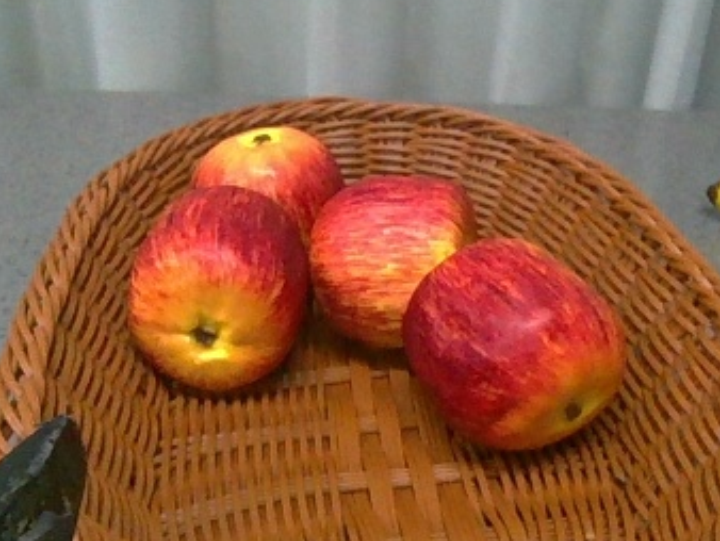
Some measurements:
How far sideways must you move the gripper to be aligned with the streaked apple seen at [514, 343] (millimetres)? Number only. Count right as positive.
+42
